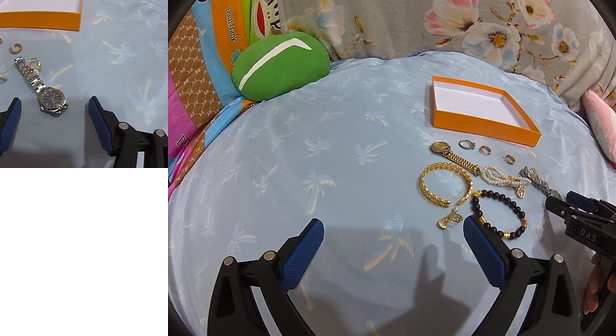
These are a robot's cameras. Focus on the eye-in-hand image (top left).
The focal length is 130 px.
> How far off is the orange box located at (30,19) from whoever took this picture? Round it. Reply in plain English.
From where the picture was taken, the orange box located at (30,19) is about 18cm away.
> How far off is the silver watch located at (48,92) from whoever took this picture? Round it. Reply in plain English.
From where the picture was taken, the silver watch located at (48,92) is about 13cm away.
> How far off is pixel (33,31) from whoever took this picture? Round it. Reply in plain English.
From where the picture was taken, pixel (33,31) is about 18cm away.
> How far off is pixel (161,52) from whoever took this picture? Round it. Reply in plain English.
From where the picture was taken, pixel (161,52) is about 19cm away.
